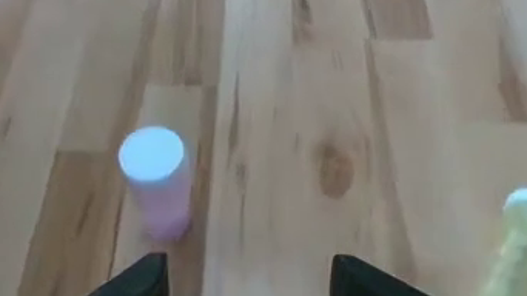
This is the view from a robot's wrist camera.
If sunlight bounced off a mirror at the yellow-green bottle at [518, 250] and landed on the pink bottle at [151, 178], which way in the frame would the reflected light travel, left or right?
Left
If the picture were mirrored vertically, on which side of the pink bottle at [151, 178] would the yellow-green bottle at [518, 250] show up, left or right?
Right
